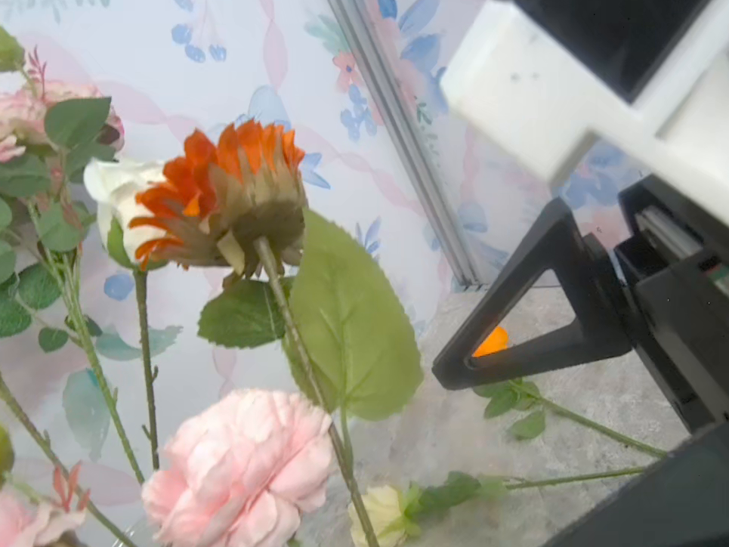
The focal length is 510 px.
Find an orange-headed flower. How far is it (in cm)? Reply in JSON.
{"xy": [225, 199], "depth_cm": 22.4}
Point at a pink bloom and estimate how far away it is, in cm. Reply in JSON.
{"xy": [250, 456], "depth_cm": 19.4}
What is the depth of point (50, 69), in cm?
50.7
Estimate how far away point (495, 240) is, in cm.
91.2
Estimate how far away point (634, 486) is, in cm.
10.3
